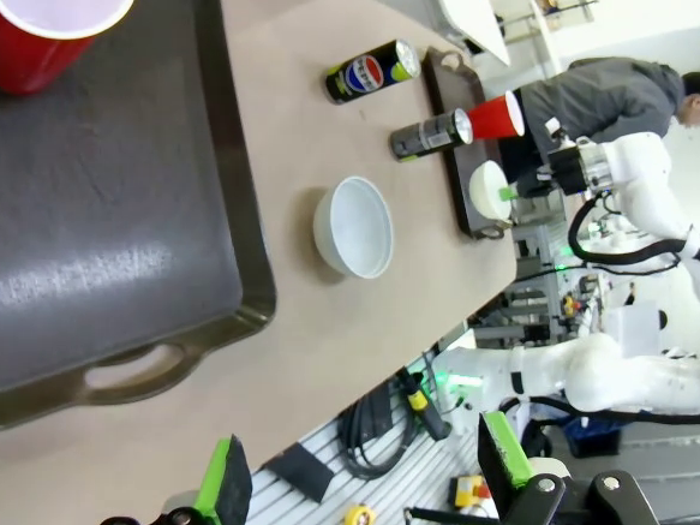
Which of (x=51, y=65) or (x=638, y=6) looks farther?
(x=638, y=6)

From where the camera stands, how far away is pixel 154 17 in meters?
0.346

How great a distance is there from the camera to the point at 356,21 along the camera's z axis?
2.018ft

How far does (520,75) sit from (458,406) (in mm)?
3502

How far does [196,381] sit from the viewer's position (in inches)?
13.93

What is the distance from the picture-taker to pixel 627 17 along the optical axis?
8.951 ft

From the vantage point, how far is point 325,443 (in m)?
0.663

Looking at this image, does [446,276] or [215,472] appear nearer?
[215,472]

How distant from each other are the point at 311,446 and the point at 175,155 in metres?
0.484

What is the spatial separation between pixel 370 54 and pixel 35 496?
0.565 meters

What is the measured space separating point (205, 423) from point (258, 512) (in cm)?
29.1

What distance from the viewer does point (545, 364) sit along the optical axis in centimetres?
84.1

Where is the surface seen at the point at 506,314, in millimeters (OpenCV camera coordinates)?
(873, 286, 2320)

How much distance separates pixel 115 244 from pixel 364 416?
0.529 m

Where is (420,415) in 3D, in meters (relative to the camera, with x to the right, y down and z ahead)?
(0.141, 0.299, 0.814)

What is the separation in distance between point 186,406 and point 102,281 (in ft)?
0.420

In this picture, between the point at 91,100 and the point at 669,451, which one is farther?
the point at 669,451

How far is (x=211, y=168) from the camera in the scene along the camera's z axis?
0.391 meters

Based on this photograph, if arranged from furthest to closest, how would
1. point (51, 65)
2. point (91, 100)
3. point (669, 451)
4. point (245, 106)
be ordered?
point (669, 451), point (245, 106), point (91, 100), point (51, 65)

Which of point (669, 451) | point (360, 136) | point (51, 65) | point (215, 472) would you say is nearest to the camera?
point (215, 472)

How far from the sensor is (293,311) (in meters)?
0.456

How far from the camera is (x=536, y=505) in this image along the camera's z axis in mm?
83

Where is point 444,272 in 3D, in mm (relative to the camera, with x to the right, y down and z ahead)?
(161, 16, 726)
